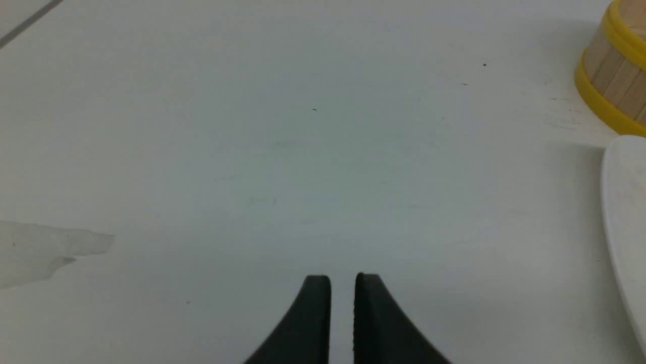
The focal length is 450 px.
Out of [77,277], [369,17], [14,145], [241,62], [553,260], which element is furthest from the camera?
[369,17]

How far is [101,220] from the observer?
26.4 cm

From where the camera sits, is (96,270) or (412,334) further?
(96,270)

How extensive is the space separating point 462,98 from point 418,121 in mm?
58

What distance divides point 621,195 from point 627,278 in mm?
75

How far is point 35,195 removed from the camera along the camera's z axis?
27.3cm

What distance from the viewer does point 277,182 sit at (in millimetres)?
300

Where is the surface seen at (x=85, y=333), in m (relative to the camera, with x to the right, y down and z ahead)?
(-0.113, 0.069, 0.216)

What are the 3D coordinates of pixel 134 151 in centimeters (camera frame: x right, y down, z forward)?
(-12.9, -2.4, 30.9)

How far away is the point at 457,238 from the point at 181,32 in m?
0.320

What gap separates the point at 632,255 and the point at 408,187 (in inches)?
5.46

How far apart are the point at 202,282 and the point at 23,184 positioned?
0.135m

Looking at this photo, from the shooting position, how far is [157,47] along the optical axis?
0.409 metres

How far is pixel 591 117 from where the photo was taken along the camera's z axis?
390mm

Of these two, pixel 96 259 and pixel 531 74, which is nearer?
pixel 96 259

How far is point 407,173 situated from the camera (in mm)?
318

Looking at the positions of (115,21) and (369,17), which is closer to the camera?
(115,21)

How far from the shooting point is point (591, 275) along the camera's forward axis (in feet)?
0.873

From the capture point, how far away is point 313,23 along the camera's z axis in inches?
18.56

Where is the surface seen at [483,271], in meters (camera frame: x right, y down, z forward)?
(0.091, 0.048, 0.263)

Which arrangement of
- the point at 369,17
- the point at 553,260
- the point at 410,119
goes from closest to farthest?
the point at 553,260, the point at 410,119, the point at 369,17

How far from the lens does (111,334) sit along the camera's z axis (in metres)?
0.216

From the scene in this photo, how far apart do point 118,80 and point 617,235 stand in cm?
37.6
